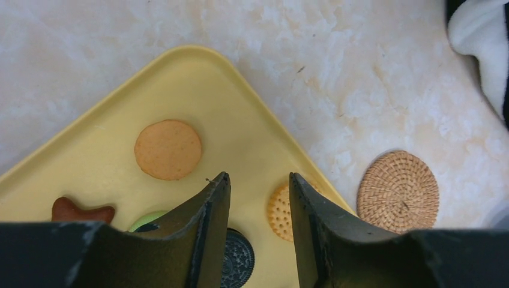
<question>Looking at the plain round tan cookie at (168, 143), how wide is it?</question>
<answer>4.4 cm</answer>
